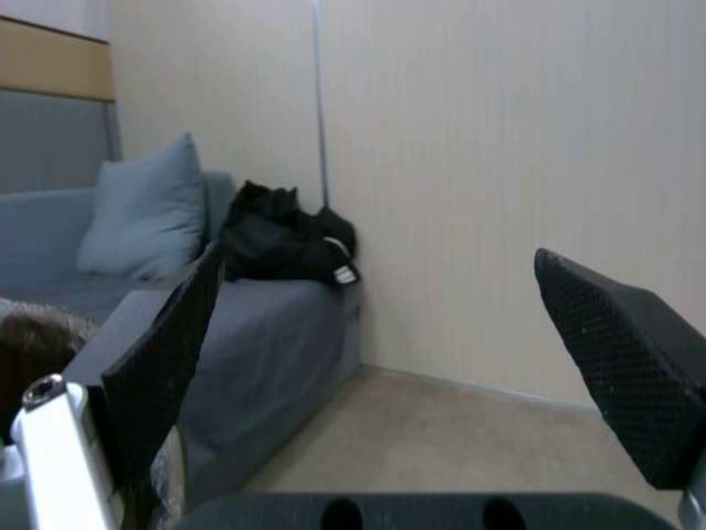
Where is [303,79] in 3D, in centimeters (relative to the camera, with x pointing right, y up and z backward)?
(-17.4, 47.2, -120.6)

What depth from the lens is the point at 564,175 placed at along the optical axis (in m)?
0.887

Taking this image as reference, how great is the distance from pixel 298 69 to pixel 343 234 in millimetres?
452

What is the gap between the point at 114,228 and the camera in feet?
4.140

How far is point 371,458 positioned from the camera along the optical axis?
847mm

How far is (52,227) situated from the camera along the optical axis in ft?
4.408

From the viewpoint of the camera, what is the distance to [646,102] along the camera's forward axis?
793 millimetres

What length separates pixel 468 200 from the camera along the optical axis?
1006 millimetres

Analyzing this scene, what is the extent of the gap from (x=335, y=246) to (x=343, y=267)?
0.055 metres

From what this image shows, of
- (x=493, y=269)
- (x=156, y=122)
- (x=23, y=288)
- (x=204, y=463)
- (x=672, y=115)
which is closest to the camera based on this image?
(x=204, y=463)

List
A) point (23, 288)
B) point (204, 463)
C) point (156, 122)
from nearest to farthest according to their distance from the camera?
point (204, 463) → point (23, 288) → point (156, 122)

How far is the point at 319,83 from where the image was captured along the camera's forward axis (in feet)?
3.863

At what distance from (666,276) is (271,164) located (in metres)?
1.172

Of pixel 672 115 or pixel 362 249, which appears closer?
pixel 672 115

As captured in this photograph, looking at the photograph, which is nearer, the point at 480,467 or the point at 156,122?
the point at 480,467

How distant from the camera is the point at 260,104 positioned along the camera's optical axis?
51.45 inches

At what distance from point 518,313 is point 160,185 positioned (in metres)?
1.179

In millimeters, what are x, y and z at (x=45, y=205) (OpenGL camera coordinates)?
(-1147, 173, -1323)

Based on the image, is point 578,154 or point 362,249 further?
point 362,249

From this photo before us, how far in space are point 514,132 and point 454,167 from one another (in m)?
0.165

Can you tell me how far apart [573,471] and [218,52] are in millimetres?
1490

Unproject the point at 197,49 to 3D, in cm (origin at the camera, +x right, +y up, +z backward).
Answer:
(-62.9, 65.2, -142.9)

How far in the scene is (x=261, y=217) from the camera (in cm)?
112.9
